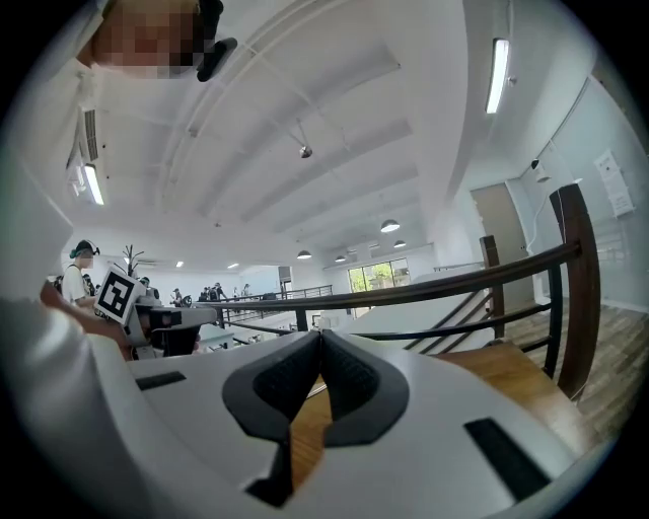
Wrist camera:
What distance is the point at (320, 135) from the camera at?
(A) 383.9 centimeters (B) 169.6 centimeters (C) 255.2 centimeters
C
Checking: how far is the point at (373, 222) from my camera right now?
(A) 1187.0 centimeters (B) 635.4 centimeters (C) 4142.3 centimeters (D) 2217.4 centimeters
B
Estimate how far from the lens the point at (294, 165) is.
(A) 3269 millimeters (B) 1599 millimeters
A
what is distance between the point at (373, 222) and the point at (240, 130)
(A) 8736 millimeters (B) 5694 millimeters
B
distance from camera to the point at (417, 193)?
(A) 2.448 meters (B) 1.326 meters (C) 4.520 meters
C
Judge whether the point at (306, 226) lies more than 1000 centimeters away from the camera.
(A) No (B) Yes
A
